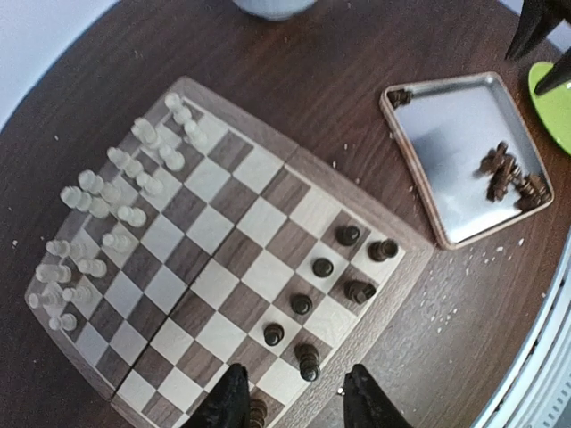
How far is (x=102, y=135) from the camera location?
0.277 metres

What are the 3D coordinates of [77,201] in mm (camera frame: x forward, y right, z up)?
(192, -168, 17)

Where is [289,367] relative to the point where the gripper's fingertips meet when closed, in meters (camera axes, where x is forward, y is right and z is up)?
(0.120, -0.004, -0.059)

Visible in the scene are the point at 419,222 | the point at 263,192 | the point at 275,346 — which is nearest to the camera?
the point at 275,346

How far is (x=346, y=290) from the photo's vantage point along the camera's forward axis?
0.736 ft

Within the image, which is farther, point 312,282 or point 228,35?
point 228,35

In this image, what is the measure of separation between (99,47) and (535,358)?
2.164 ft

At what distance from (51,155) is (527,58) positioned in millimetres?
656

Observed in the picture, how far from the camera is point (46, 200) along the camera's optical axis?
0.264 metres

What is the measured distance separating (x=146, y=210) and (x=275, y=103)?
0.518 feet

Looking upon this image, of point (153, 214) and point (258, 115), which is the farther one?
point (258, 115)

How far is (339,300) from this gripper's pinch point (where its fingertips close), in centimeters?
13.5

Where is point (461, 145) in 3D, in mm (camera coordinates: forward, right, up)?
(272, 174, 80)

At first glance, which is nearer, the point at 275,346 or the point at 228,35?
the point at 275,346

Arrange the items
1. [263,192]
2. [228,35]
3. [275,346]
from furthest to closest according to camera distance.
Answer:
[228,35] > [263,192] > [275,346]

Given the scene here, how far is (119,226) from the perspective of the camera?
0.764ft

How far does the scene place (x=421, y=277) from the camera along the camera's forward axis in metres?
0.250

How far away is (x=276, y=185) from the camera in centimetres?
23.8

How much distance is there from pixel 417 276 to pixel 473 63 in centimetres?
28.2

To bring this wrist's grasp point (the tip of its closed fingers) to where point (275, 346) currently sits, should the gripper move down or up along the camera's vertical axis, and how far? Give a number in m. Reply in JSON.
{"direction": "down", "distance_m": 0.042}

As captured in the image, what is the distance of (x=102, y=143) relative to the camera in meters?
0.275

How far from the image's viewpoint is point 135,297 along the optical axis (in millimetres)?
222

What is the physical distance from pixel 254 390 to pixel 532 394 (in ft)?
0.988

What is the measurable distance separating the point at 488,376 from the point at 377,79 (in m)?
0.329

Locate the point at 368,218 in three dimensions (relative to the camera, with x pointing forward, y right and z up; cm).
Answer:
(23.4, 6.0, 0.3)

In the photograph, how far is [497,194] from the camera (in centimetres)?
25.0

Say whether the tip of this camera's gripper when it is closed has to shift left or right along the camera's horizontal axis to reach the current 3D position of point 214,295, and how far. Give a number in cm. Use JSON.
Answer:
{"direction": "left", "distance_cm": 6.2}
